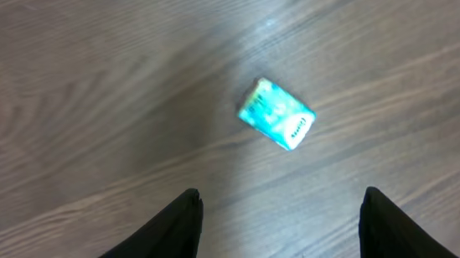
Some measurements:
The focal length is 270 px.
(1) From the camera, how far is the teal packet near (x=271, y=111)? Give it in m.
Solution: 0.289 m.
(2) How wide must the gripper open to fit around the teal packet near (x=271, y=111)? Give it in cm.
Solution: 4.9 cm.
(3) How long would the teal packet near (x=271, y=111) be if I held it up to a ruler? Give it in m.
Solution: 0.076 m.
